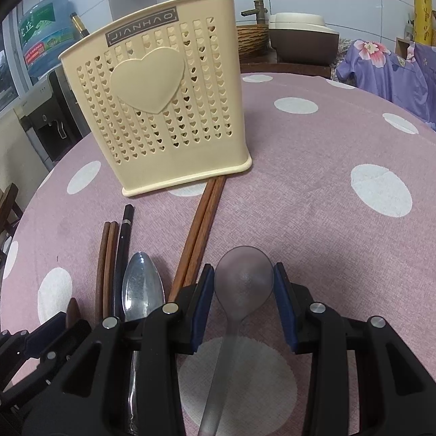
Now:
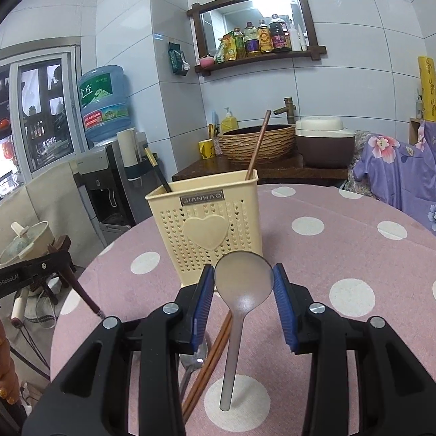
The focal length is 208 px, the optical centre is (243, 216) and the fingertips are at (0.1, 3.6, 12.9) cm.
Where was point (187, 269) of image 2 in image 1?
[124, 157]
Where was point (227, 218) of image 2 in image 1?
[183, 51]
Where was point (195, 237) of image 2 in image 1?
[130, 95]
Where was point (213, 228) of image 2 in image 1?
[160, 71]
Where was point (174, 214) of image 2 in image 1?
[97, 64]
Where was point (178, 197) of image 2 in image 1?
[104, 36]
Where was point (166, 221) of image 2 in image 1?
[85, 80]
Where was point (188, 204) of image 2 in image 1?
[119, 40]
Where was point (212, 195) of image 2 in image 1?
[158, 17]
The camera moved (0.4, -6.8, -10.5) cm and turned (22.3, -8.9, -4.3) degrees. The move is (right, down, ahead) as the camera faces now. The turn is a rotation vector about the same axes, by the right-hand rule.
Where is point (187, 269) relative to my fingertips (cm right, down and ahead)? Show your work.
Match in image 1: (124, 157)
Lens distortion: too large to triangulate
Estimated depth ≈ 28.2 cm
Right of the camera ≈ -8.0 cm
Down from the camera ≈ 7.5 cm
From the fingertips = (right, down, depth) − fingertips = (-8.0, 7.5, 28.2) − (0.1, 3.6, 12.9) = (-8.1, 3.9, 15.3) cm
Would closing now pinch that exact spot? no
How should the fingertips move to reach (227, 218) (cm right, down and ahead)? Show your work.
Match in image 1: (183, 51)
Lens distortion: too large to triangulate
Estimated depth ≈ 24.1 cm
Right of the camera = (x − centre x) × depth / focal length = (227 − 243) × 24.1 / 208 = -1.9 cm
Down from the camera = (y − centre y) × depth / focal length = (218 − 216) × 24.1 / 208 = 0.2 cm
From the fingertips = (right, down, depth) − fingertips = (-1.9, 0.2, 24.1) − (0.1, 3.6, 12.9) = (-2.0, -3.4, 11.2) cm
Would closing now pinch that exact spot? no
